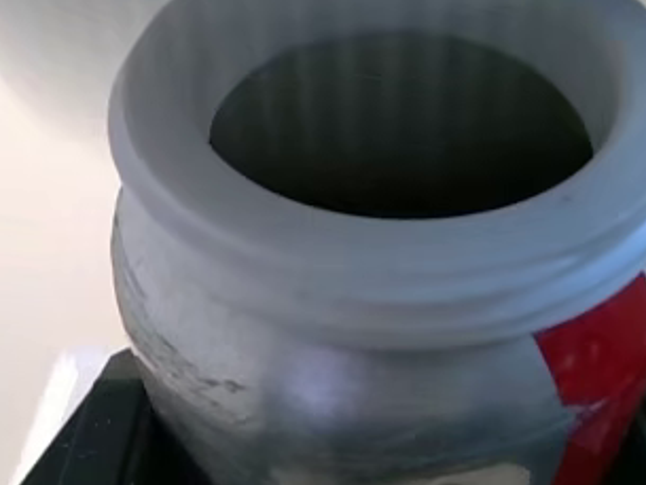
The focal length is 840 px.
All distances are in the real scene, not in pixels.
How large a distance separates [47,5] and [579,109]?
1.571 feet

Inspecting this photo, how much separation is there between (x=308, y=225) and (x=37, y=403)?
254mm

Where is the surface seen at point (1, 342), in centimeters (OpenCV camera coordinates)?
(-12.1, 3.8, 31.4)

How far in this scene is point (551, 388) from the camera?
0.07 meters

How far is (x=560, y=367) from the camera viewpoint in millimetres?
71

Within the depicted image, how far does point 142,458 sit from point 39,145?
345 mm

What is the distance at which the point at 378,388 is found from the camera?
68 millimetres

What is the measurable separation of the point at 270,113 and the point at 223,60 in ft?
0.04

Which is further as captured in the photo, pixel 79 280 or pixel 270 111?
pixel 79 280

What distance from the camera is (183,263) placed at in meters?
0.07

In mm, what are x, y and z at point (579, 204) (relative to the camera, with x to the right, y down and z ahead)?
(21, -3, 69)

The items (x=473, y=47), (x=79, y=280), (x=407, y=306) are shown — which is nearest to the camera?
(x=407, y=306)

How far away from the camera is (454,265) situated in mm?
64

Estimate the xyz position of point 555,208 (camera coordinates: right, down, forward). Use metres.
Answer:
(0.019, -0.003, 0.069)

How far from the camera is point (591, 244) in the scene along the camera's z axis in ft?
0.22

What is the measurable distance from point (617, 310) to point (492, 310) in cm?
1.4

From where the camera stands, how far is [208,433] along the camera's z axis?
83 millimetres

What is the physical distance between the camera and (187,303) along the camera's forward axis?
0.242 ft

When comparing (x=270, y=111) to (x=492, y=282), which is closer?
(x=492, y=282)

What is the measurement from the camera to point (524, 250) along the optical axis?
65 mm

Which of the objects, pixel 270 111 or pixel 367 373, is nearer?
pixel 367 373

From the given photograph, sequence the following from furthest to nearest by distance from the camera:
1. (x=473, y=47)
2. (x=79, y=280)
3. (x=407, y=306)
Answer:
(x=79, y=280)
(x=473, y=47)
(x=407, y=306)
